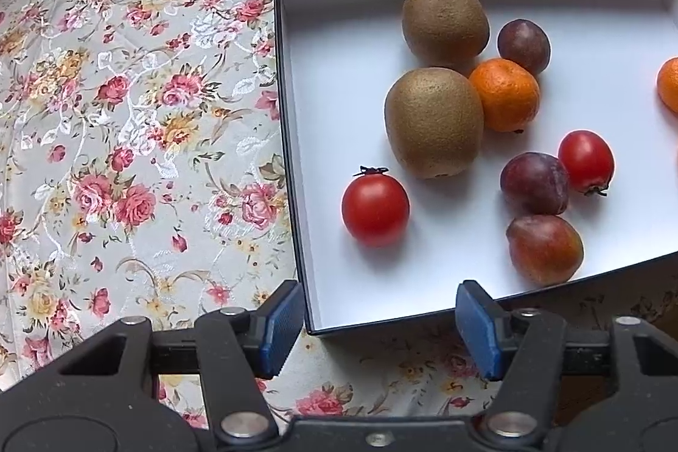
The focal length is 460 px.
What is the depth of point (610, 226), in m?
0.244
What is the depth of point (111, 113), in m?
0.260
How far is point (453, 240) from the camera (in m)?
0.238
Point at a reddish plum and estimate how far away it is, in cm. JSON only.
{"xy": [545, 248], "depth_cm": 21.0}
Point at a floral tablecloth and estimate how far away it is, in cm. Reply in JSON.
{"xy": [73, 129], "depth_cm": 25.5}
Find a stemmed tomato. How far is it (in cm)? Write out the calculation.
Pixel: (375, 209)
Endpoints: (349, 233), (400, 183)
Apparent span = sqrt((400 - 349)^2 + (233 - 183)^2) = 71 px
Actual span ≈ 3.5 cm
Distance = focal length * actual span / apparent span = 460 * 3.5 / 71 = 22.7 cm
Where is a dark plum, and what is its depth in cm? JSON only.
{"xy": [524, 47], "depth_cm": 25.5}
